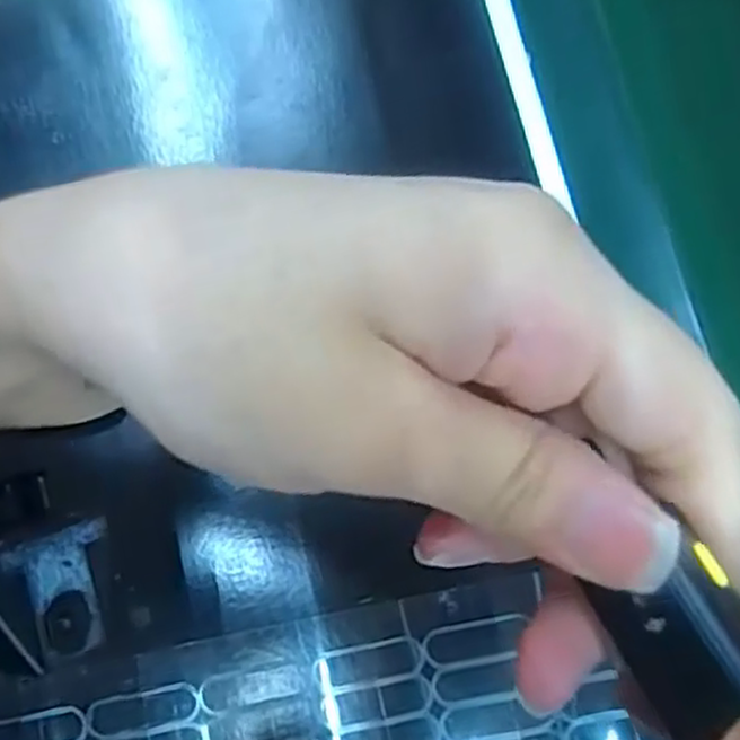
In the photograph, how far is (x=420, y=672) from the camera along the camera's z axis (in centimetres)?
29.3

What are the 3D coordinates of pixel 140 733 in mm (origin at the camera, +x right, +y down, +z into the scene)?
(-82, 129, 279)

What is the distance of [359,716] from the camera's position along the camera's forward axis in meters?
0.288

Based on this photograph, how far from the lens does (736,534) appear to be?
122mm

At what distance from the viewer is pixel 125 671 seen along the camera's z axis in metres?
0.283

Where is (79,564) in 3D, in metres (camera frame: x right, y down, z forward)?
(-0.058, 0.039, 0.156)

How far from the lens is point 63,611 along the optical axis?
0.152 metres

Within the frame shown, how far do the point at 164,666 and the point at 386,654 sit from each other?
8.0cm

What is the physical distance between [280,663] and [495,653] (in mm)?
77

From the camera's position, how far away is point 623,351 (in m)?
0.113

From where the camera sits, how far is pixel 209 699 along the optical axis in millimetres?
285

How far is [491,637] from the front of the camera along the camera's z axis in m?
0.298

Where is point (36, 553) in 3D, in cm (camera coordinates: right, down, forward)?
(-6.3, 3.5, 14.8)

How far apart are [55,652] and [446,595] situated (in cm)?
17.8

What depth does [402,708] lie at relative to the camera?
0.951ft
